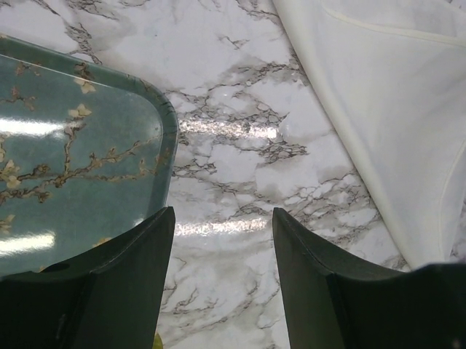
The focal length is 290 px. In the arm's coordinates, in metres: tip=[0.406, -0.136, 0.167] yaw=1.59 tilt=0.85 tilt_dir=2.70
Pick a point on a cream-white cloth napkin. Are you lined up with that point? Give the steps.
Cream-white cloth napkin: at (384, 61)
Where the gripper would land if it went straight down: (166, 181)
Gap right in the image ~ 0.300 m
Gap up in the image ~ 0.142 m
Image right, in the arm's axes = (cos(yaw), sin(yaw)) = (cos(1.59), sin(1.59)) = (-0.019, 1.000)
Image up, in the arm's axes = (-sin(yaw), cos(yaw)) = (-1.000, -0.019)
Move = gap right * image right + gap up * image up = 0.300 * (-0.019, 1.000) + 0.142 * (-1.000, -0.019) = (-0.148, 0.297) m
Goal = tip + move = (0.406, -0.136) + (-0.148, 0.297) = (0.258, 0.161) m
Length of the move = sqrt((-0.148)**2 + 0.297**2) = 0.332 m
Lined up (within 0.02 m)? 0.332 >= 0.02, so no
